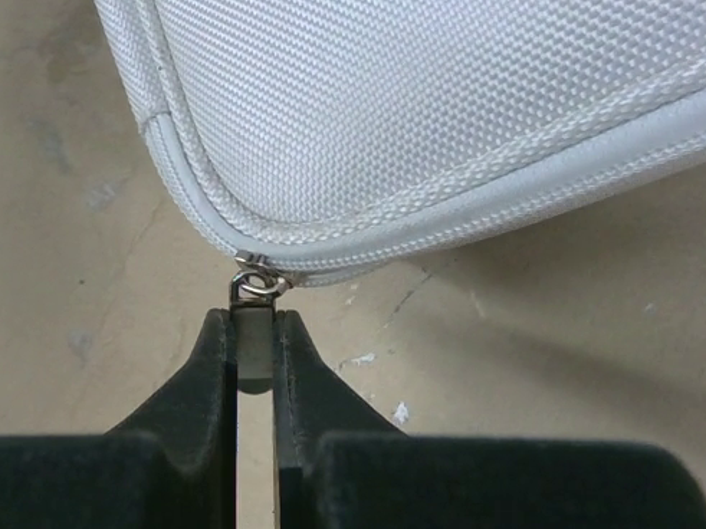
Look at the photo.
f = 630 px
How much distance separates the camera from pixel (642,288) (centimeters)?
18.8 cm.
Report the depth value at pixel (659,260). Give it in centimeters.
18.6 cm.
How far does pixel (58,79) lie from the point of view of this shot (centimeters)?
26.6 cm.
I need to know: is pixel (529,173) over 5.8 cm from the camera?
Yes.
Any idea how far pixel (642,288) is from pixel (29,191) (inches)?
10.0 in.
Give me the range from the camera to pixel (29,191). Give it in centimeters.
27.8 cm.
